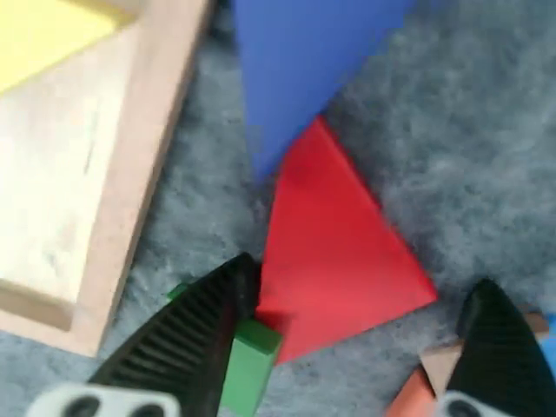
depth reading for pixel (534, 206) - 9.7cm.
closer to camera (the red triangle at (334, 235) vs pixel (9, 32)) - Pixel (9, 32).
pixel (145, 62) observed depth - 7.2cm.
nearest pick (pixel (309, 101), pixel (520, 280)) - Pixel (309, 101).
